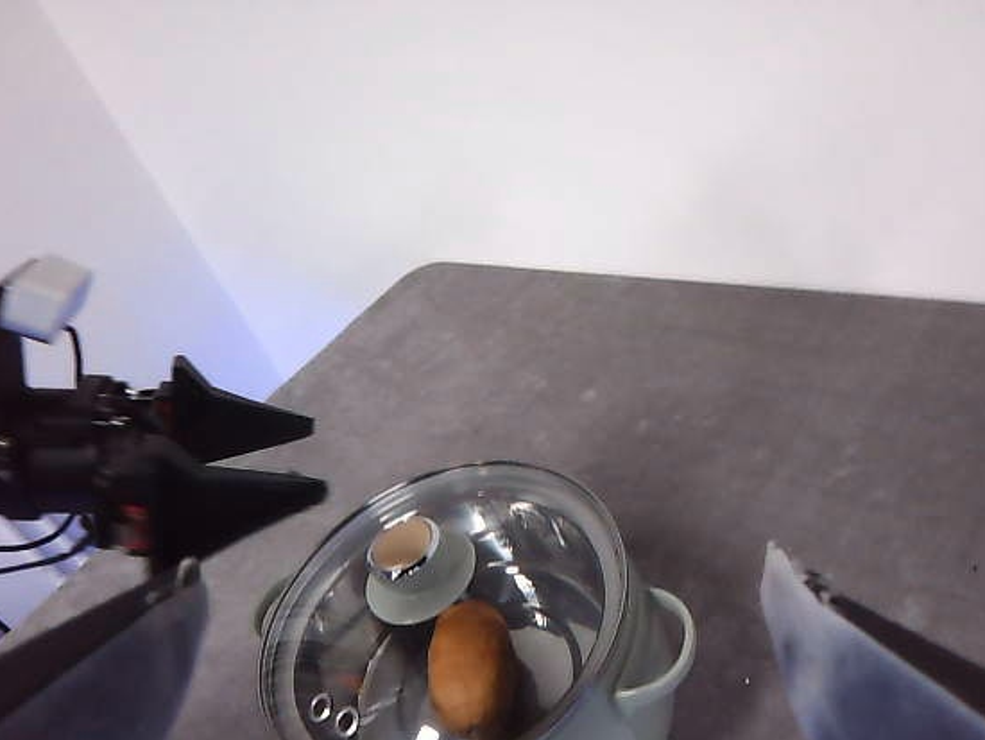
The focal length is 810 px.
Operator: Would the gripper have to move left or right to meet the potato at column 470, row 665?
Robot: Left, as far as I can tell.
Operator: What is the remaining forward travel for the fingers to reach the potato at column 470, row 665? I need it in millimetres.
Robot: Looks like 285 millimetres.
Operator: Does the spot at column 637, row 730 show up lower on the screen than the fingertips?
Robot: Yes.
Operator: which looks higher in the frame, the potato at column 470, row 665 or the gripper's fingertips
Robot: The gripper's fingertips are higher in the frame.
